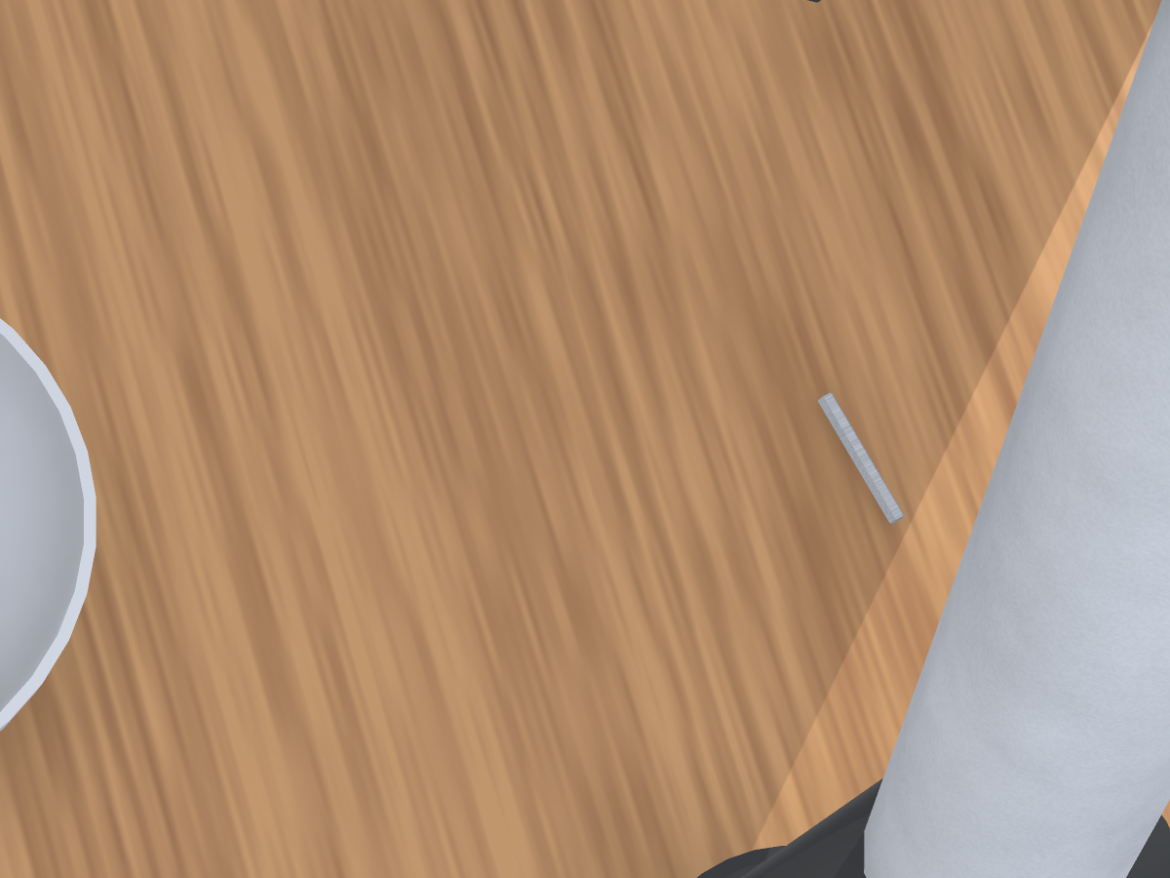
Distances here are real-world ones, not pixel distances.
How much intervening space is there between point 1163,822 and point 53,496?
30.0 cm

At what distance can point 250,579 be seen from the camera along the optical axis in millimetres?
848

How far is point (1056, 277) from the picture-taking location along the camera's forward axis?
3.025 ft

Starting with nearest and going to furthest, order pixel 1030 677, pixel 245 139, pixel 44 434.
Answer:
1. pixel 1030 677
2. pixel 44 434
3. pixel 245 139

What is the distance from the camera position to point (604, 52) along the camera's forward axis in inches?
36.16

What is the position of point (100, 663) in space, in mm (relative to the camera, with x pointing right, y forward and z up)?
(-125, 834, -58)

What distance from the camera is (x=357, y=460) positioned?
2.837 ft

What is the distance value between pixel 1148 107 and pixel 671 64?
1.679 feet

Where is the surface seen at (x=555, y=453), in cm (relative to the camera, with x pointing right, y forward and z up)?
(-0.8, 87.6, -0.4)

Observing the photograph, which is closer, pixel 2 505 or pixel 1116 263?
pixel 1116 263

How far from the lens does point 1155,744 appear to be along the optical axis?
1.773ft

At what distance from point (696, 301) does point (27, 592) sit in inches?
8.15

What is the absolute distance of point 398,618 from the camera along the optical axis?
33.56 inches

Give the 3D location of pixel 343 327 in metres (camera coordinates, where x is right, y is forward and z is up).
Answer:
(-0.066, 0.876, 0.030)

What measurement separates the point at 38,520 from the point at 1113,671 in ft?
1.223

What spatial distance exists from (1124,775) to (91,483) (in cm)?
32.1

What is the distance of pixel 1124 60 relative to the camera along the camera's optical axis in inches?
37.39

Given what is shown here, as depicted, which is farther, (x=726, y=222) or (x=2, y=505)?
(x=726, y=222)

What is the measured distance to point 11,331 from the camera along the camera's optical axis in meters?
0.796

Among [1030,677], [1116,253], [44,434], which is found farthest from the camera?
[44,434]

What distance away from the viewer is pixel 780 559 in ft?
2.881

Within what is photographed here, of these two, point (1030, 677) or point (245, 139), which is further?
point (245, 139)

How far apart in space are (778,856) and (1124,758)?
14.1 centimetres
